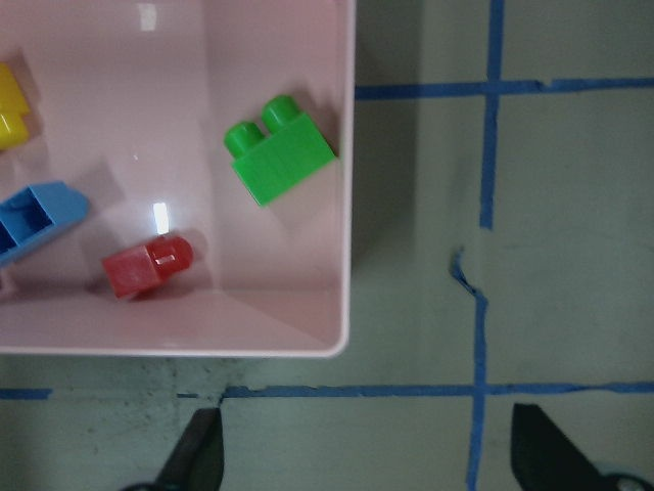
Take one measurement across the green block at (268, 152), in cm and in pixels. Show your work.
Real size ≈ 6.3 cm
Edges: (237, 174), (313, 122)
Size in the image = √((313 - 237)² + (174 - 122)²) = 92 px
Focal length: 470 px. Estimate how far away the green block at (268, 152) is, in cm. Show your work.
Depth = focal length · real size / size in the image = 470 · 6.3 / 92 = 32.2 cm
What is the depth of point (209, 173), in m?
0.36
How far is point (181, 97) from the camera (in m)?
0.35
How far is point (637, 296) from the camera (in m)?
0.37
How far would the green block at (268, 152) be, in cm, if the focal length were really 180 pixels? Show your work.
Depth = focal length · real size / size in the image = 180 · 6.3 / 92 = 12.3 cm
